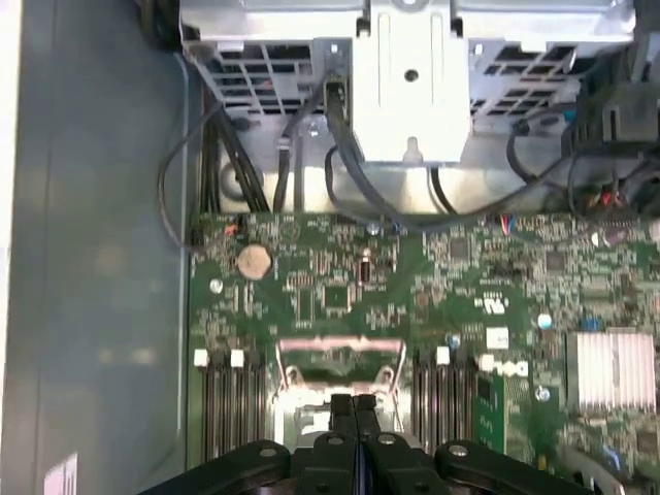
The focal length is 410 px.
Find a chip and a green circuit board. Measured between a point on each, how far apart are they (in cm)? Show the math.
Chip: at (459, 248), depth ≈ 24.6 cm
Green circuit board: at (322, 298), depth ≈ 24.5 cm
Difference across the image ≈ 8.8 cm
Depth difference = 24.6 - 24.5 = 0.1 cm
Straight-line distance = sqrt(difference across the image^2 + depth difference^2) = sqrt(8.8^2 + 0.1^2) = 8.8 cm
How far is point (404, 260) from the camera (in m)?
0.25
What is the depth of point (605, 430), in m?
0.24
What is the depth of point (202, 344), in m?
0.24
